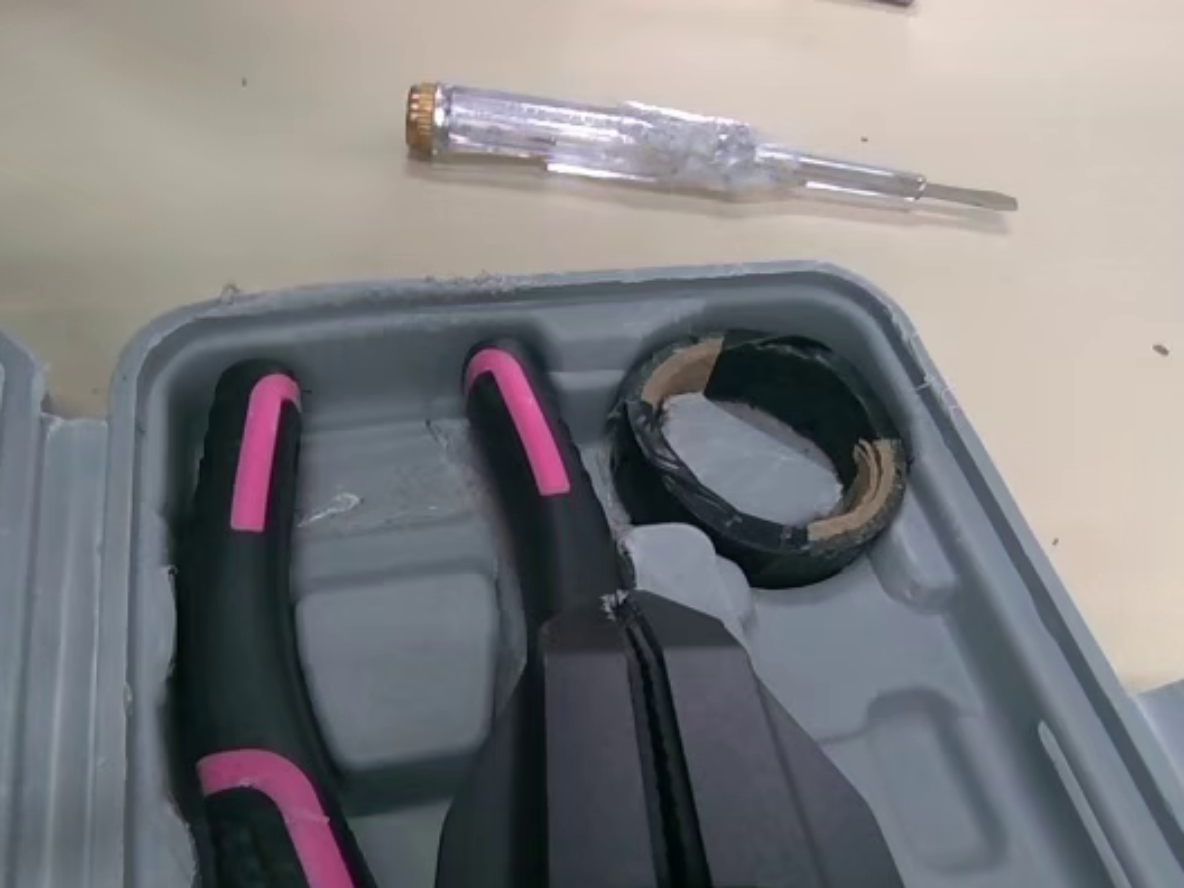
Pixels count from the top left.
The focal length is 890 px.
I'm curious how wide the black tape roll near <792, 380> is. -> 0.045 m
